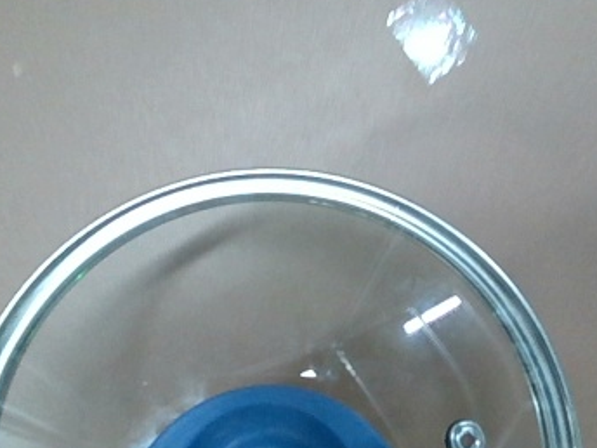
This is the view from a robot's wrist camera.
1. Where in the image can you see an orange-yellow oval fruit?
No orange-yellow oval fruit in view, so I can't say.
